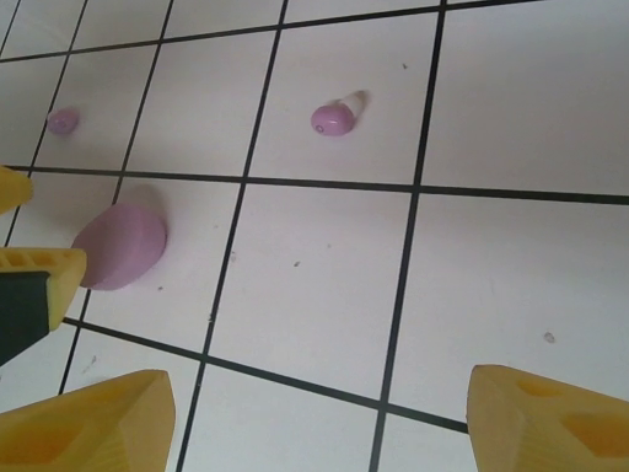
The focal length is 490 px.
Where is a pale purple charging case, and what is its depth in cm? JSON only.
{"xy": [125, 240], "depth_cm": 27.5}
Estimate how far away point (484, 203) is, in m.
0.217
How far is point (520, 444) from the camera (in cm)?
7.1
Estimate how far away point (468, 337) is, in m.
0.204
